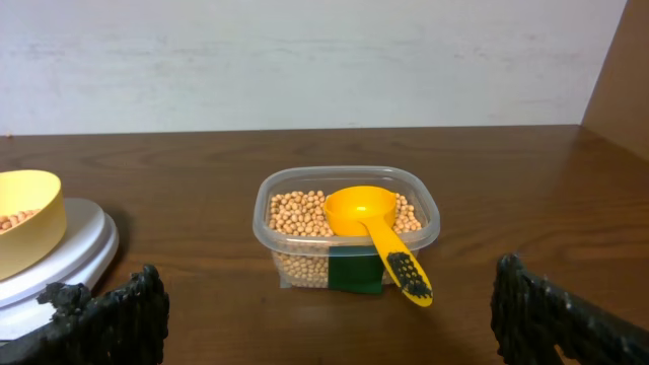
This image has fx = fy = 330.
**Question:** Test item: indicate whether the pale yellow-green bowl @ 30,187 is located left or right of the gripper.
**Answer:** Left

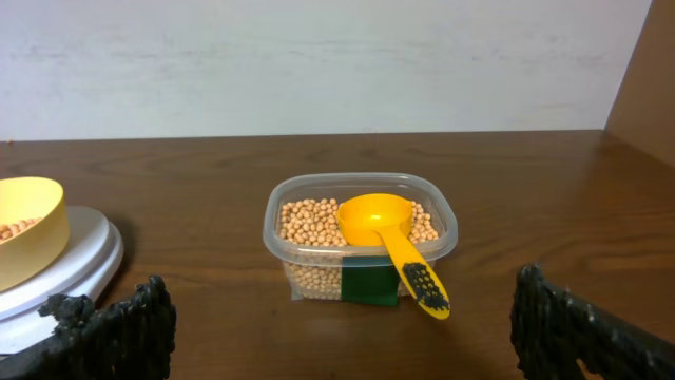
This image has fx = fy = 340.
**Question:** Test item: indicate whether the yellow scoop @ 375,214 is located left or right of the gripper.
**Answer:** Right

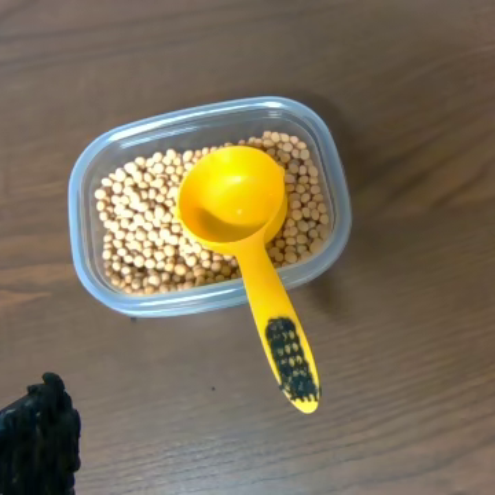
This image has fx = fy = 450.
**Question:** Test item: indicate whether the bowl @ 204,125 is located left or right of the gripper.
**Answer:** Left

